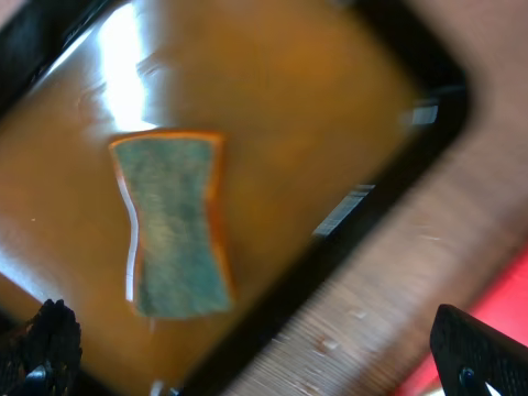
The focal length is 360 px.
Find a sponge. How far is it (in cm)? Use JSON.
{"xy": [172, 224], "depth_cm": 21.5}
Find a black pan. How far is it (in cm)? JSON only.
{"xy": [439, 105], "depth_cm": 23.8}
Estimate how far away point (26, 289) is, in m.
0.209
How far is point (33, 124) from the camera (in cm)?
20.0
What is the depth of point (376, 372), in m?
0.250
